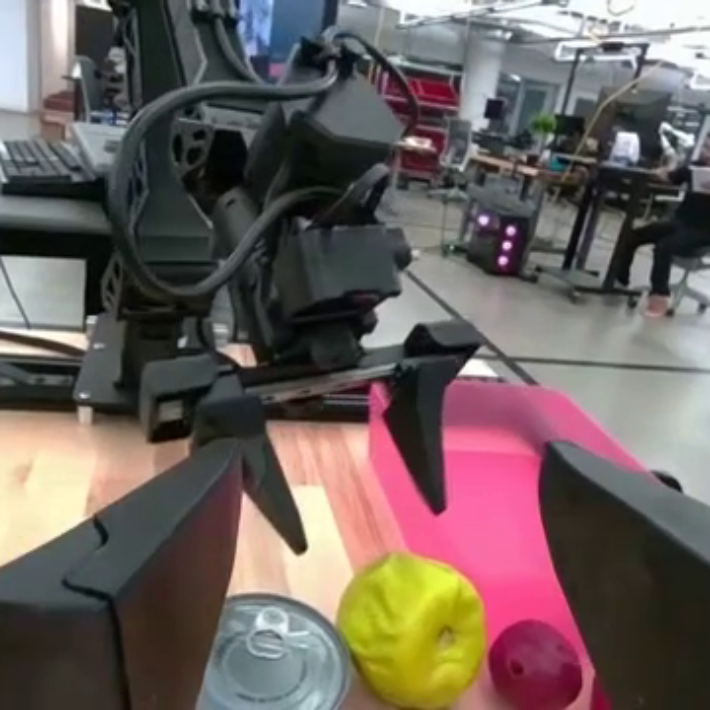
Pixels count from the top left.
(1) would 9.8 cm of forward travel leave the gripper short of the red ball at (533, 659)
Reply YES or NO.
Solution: YES.
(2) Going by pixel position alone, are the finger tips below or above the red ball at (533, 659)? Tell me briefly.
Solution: In the picture, the finger tips are above the red ball at (533, 659).
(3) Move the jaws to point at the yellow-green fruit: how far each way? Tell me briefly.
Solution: Move 2.8 cm to the right and 16.5 cm down to align with the yellow-green fruit.
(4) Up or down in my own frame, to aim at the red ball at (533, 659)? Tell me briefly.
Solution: Move the hand down.
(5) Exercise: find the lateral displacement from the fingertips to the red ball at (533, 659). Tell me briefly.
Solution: For the red ball at (533, 659): 9.3 cm to the right.
